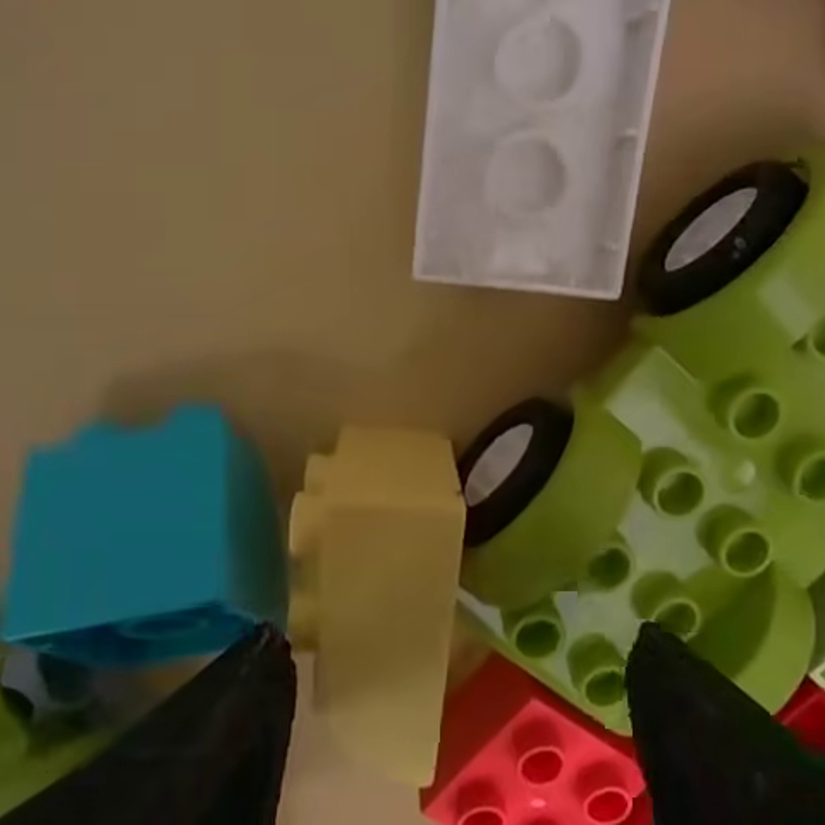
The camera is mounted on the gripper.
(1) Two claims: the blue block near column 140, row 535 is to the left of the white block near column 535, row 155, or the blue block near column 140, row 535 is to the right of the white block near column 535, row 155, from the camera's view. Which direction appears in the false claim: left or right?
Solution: right
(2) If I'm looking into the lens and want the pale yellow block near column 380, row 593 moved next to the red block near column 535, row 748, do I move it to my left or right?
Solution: left
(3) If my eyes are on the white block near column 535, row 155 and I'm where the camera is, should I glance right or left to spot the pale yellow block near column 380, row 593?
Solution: left
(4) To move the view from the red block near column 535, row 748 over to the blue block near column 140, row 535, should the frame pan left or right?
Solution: left
